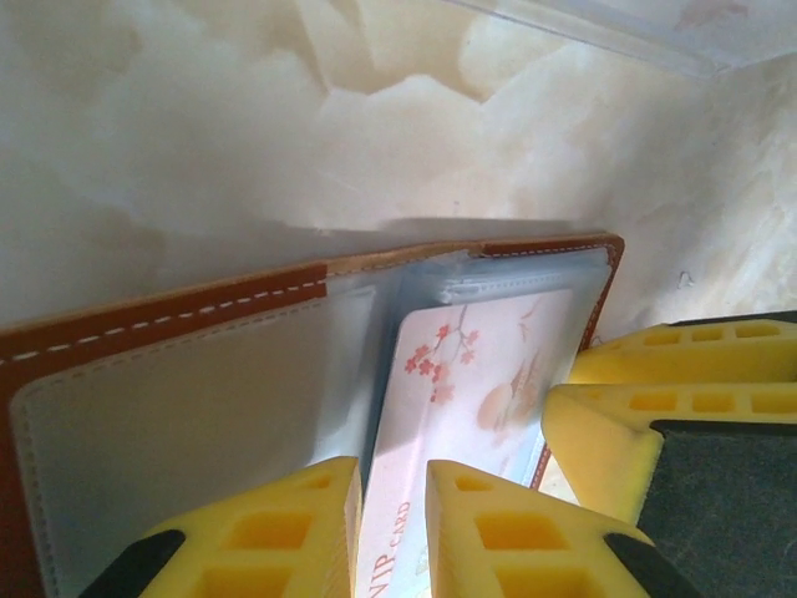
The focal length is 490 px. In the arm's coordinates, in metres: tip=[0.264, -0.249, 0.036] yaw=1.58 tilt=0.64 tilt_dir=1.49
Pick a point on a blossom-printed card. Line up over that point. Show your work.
Blossom-printed card: pixel (468, 380)
Spot straight below the gripper: (345, 428)
Offset right in the picture ≈ 0.028 m
Offset up in the picture ≈ 0.006 m
Picture right, in the arm's axes = (cos(yaw), sin(yaw)) = (cos(1.58), sin(1.58)) = (-0.009, 1.000)
Picture up, in the arm's axes = (-sin(yaw), cos(yaw)) = (-1.000, -0.009)
Move = offset right × picture right + offset up × picture up = 0.028 × (-0.009, 1.000) + 0.006 × (-1.000, -0.009) = (-0.006, 0.028) m
Goal = tip + move = (0.264, -0.249) + (-0.006, 0.028) = (0.258, -0.221) m
Length of the move = √((-0.006)² + 0.028²) = 0.029 m
Lined up to begin with (within 0.02 m)? 0.029 ≥ 0.02, so no
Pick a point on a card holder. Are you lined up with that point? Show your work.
Card holder: pixel (156, 408)
Spot straight below the gripper: (345, 428)
Offset right in the picture ≈ -0.034 m
Offset up in the picture ≈ 0.022 m
Picture right, in the arm's axes = (cos(yaw), sin(yaw)) = (cos(1.58), sin(1.58)) = (-0.009, 1.000)
Picture up, in the arm's axes = (-sin(yaw), cos(yaw)) = (-1.000, -0.009)
Move = offset right × picture right + offset up × picture up = -0.034 × (-0.009, 1.000) + 0.022 × (-1.000, -0.009) = (-0.022, -0.034) m
Goal = tip + move = (0.264, -0.249) + (-0.022, -0.034) = (0.242, -0.283) m
Length of the move = √((-0.022)² + (-0.034)²) = 0.040 m
Lined up (within 0.02 m)? 0.040 ≥ 0.02, so no
